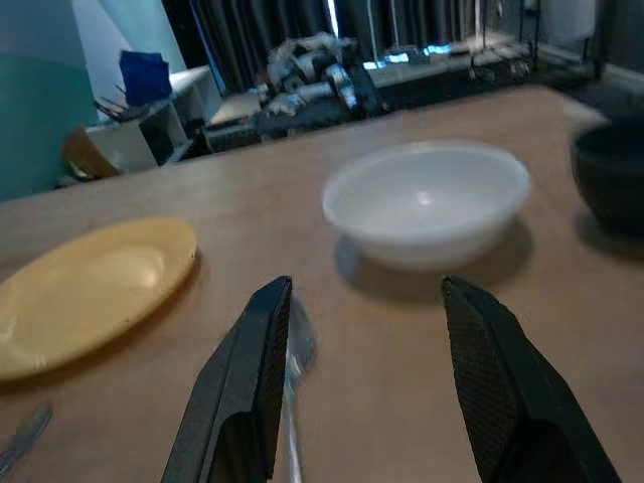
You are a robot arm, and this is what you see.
Let me know the depth of the surface at (x=296, y=414). (Unit: cm)
20.9
Let me know the depth of the surface at (x=204, y=371). (Unit: cm)
7.2
Let me know the depth of the surface at (x=263, y=290). (Unit: cm)
9.4
Let me know the depth of the surface at (x=154, y=408). (Unit: cm)
23.3
Let me know the depth of the surface at (x=362, y=408). (Unit: cm)
20.3
